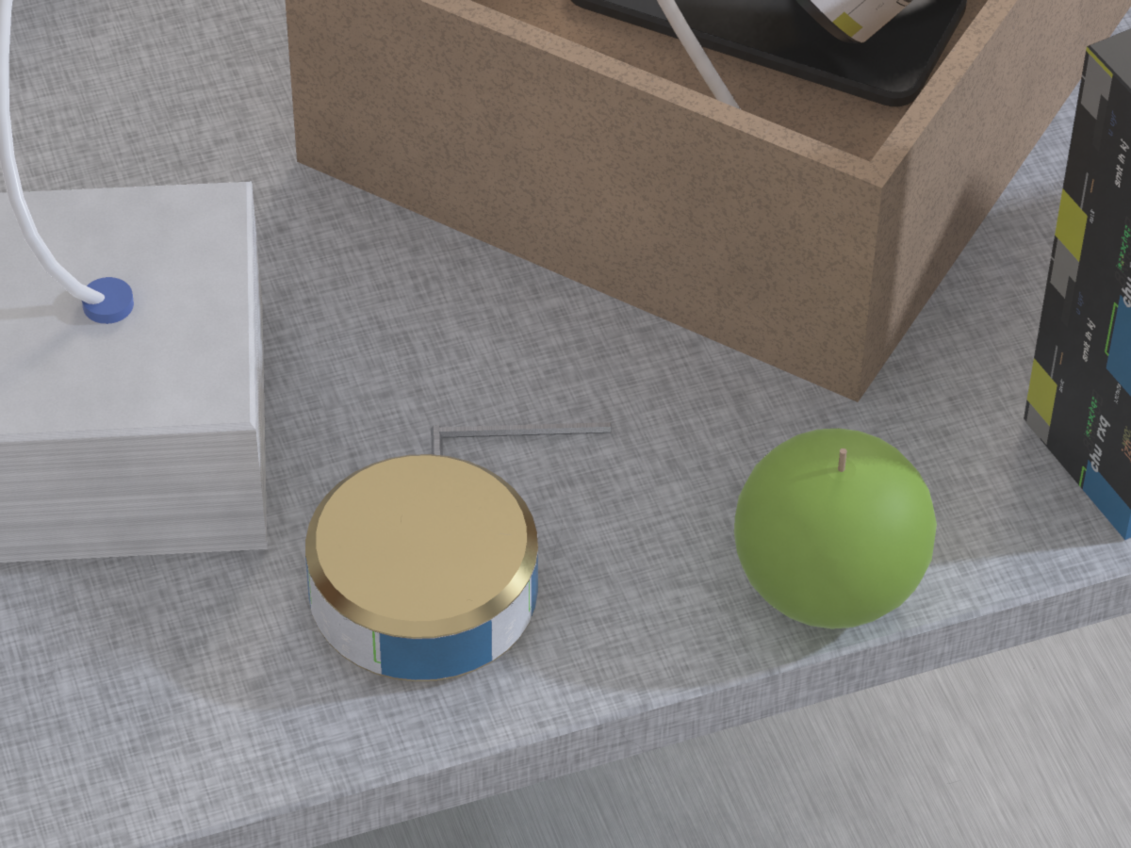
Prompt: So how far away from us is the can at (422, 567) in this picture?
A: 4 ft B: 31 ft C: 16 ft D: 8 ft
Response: A

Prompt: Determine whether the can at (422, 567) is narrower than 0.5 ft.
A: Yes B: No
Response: A

